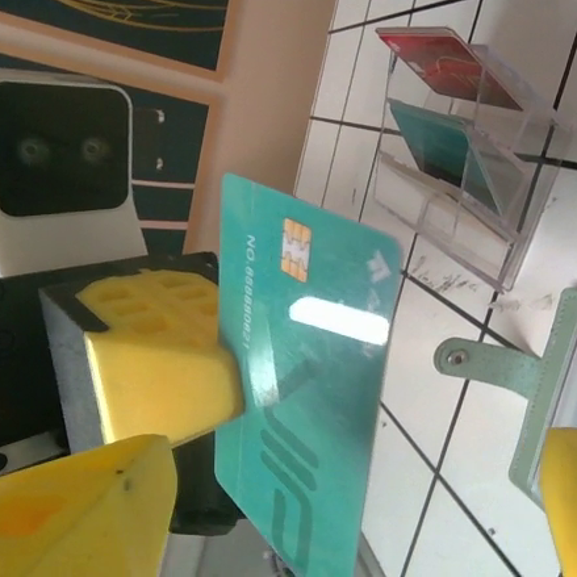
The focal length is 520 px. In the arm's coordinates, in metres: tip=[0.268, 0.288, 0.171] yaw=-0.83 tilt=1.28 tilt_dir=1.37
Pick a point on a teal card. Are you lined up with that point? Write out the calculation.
Teal card: at (309, 275)
Spot straight below the gripper: (357, 458)
Offset right in the image ≈ 0.006 m (as if seen from straight overhead; perspective puts the point's pixel left of the landing spot)
Offset up in the image ≈ 0.031 m
Image right, in the arm's axes = (cos(yaw), sin(yaw)) = (cos(-0.83), sin(-0.83)) = (0.675, -0.738)
Image up, in the arm's axes = (-sin(yaw), cos(yaw)) = (0.738, 0.675)
Move = offset right × image right + offset up × image up = 0.006 × (0.675, -0.738) + 0.031 × (0.738, 0.675) = (0.027, 0.016) m
Goal = tip + move = (0.268, 0.288) + (0.027, 0.016) = (0.295, 0.304) m
Distance to move = √(0.027² + 0.016²) = 0.031 m
Lined up (within 0.02 m)? 0.031 ≥ 0.02, so no
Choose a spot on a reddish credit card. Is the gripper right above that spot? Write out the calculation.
Reddish credit card: at (440, 58)
Spot straight below the gripper: (357, 458)
Offset right in the image ≈ -0.065 m (as if seen from straight overhead; perspective puts the point's pixel right of the landing spot)
Offset up in the image ≈ 0.195 m
Image right, in the arm's axes = (cos(yaw), sin(yaw)) = (cos(-0.83), sin(-0.83)) = (0.675, -0.738)
Image up, in the arm's axes = (-sin(yaw), cos(yaw)) = (0.738, 0.675)
Move = offset right × image right + offset up × image up = -0.065 × (0.675, -0.738) + 0.195 × (0.738, 0.675) = (0.100, 0.180) m
Goal = tip + move = (0.268, 0.288) + (0.100, 0.180) = (0.368, 0.468) m
Distance to move = √(0.100² + 0.180²) = 0.206 m
Lined up (within 0.02 m)? 0.206 ≥ 0.02, so no
